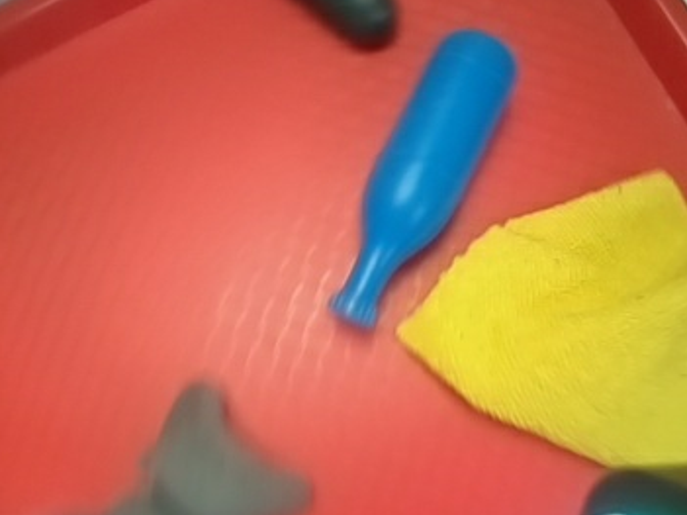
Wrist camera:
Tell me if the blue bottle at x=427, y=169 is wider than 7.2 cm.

No.

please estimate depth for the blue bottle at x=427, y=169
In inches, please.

9.0 in or so.

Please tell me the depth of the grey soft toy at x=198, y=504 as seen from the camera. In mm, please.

It's 214 mm away.

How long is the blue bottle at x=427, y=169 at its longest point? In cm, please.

11.8 cm.

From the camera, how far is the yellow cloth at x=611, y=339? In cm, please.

I'd say 20.7 cm.

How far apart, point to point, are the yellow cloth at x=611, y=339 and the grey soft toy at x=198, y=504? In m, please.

Around 0.145 m, point to point.

